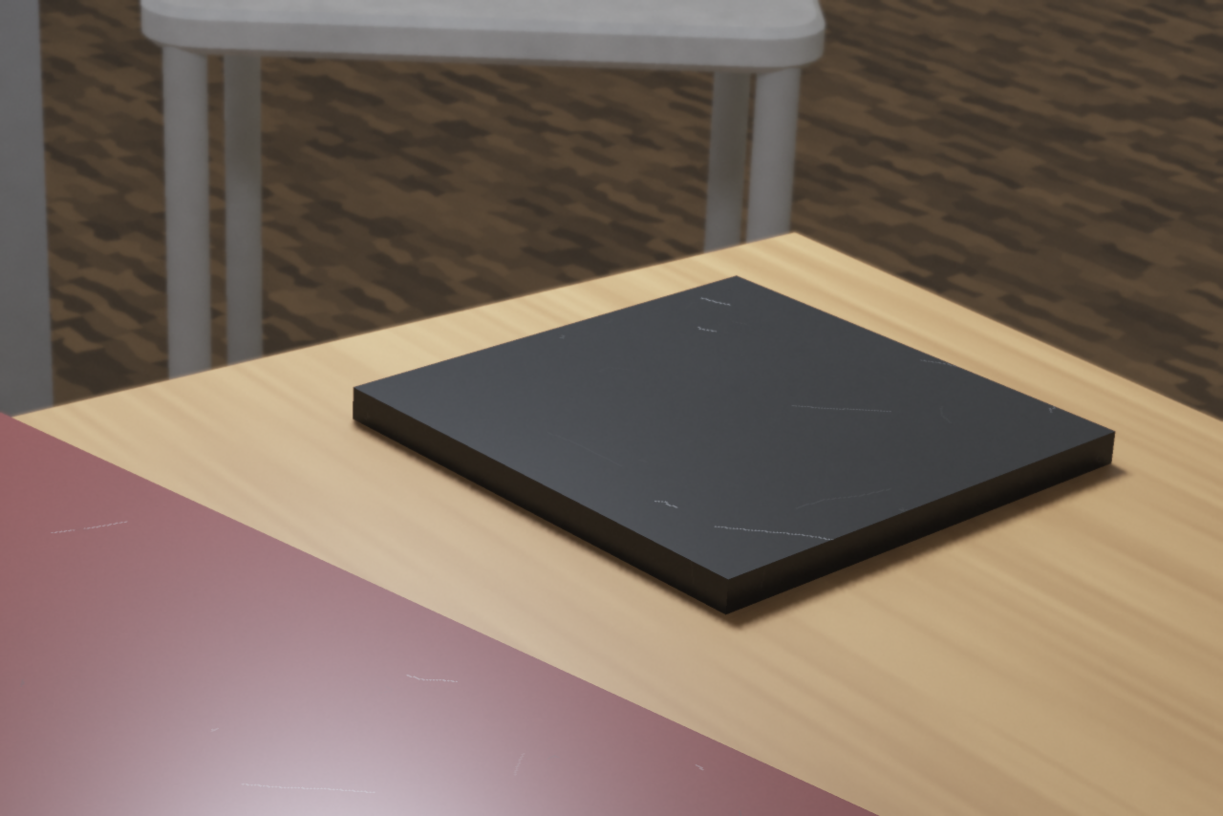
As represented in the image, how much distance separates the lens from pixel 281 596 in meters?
0.408

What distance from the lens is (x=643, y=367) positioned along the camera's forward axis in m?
0.480

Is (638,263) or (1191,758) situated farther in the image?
(638,263)

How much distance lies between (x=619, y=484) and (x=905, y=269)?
236.0cm

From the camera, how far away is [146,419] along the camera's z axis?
0.466m

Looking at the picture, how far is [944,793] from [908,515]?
0.072 meters

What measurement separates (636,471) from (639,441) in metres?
0.011

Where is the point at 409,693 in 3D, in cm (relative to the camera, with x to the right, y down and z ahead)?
(-2.7, 3.8, 38.4)

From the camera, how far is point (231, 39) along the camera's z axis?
1834 mm

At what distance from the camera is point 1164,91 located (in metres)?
3.358

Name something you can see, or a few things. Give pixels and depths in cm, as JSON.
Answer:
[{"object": "tile", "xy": [732, 438], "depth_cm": 45.5}]

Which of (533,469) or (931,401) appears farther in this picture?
(931,401)

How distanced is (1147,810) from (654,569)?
86mm

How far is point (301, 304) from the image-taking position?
8.622ft

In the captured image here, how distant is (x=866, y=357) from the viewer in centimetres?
48.8

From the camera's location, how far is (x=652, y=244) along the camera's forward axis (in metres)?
2.813

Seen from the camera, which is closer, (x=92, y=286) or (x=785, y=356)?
(x=785, y=356)

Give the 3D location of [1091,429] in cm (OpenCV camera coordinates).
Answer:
(7.7, 0.3, 46.4)
